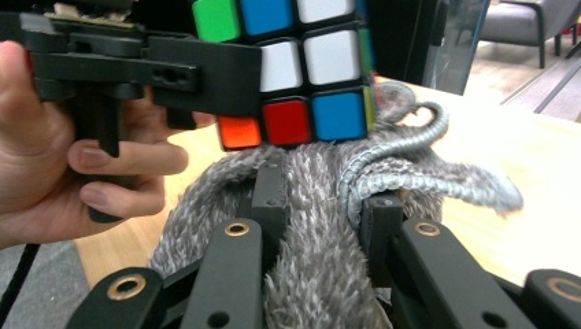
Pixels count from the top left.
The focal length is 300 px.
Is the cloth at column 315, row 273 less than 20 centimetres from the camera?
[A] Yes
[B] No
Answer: [A]
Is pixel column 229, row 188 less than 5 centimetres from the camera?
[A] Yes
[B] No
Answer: [B]
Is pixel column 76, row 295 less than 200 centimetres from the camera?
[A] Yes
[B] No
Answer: [A]
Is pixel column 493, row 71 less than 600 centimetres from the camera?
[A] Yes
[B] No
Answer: [A]
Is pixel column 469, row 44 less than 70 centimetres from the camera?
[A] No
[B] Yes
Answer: [A]
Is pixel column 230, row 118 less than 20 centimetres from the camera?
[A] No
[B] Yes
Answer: [B]
